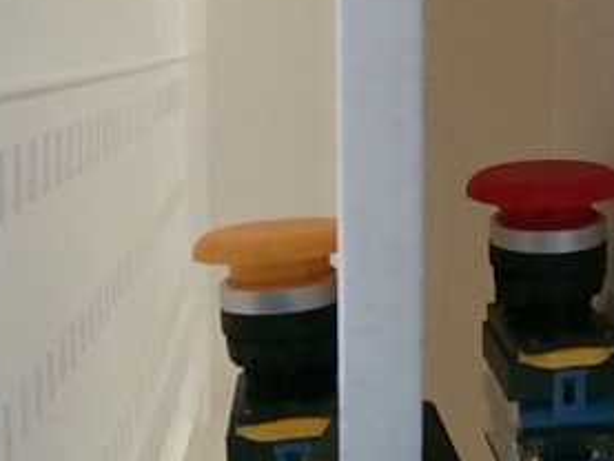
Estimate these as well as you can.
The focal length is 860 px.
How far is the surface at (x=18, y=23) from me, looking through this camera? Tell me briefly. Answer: The surface at (x=18, y=23) sits about 7in away.
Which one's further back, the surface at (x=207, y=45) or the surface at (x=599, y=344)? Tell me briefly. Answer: I think the surface at (x=207, y=45).
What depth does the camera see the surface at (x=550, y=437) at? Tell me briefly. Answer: Roughly 8in.
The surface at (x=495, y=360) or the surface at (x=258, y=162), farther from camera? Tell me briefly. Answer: The surface at (x=258, y=162) is further.
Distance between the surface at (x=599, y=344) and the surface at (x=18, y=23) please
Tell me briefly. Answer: Roughly 6in in a straight line.
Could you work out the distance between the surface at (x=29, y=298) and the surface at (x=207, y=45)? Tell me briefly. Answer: ~10in
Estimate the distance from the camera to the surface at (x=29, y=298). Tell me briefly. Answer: I'd say 7in.
